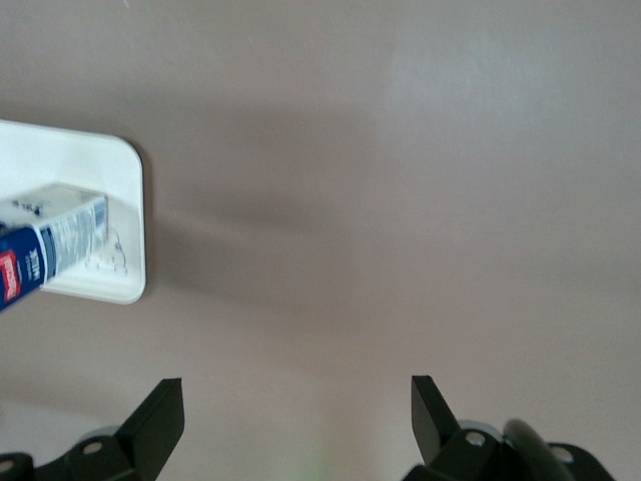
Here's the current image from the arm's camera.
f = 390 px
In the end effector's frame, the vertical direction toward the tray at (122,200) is up.
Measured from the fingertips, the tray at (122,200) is 412 mm away.
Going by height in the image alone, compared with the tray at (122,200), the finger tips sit lower.
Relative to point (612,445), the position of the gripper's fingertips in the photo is higher.
